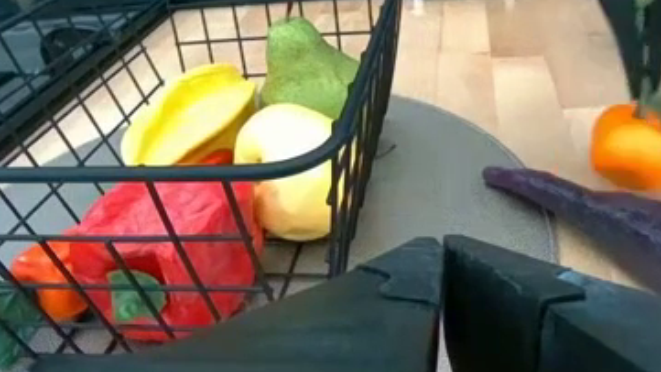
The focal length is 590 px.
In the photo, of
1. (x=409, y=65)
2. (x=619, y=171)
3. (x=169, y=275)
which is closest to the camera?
(x=169, y=275)

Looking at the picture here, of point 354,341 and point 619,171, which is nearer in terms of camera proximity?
point 354,341

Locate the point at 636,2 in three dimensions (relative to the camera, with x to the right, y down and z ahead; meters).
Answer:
(0.162, -0.097, 0.294)

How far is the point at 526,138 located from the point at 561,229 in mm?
103

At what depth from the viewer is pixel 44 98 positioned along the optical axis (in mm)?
536

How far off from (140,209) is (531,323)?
241mm

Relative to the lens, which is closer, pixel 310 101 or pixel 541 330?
pixel 541 330

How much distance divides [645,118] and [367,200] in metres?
0.17

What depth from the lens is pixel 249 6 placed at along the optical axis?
29.50 inches

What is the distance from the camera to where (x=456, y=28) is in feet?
1.94

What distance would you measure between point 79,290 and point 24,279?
53 millimetres

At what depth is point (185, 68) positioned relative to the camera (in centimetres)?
59.3

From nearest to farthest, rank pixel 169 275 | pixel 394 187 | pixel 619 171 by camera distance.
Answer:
1. pixel 169 275
2. pixel 619 171
3. pixel 394 187

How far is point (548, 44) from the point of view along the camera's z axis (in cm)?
52.8

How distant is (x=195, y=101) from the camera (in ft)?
1.23

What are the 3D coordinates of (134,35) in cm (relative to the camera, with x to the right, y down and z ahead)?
(-21.6, -16.7, 67.2)

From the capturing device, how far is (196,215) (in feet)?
0.87

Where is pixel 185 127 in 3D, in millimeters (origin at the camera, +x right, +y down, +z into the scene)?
(-83, -34, 353)

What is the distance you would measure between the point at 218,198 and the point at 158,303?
5.2cm

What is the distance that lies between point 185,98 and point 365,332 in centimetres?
33.6

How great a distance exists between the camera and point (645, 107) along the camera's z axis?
1.071ft

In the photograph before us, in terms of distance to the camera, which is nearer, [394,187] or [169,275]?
[169,275]

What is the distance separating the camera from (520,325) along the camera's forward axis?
7.0 cm
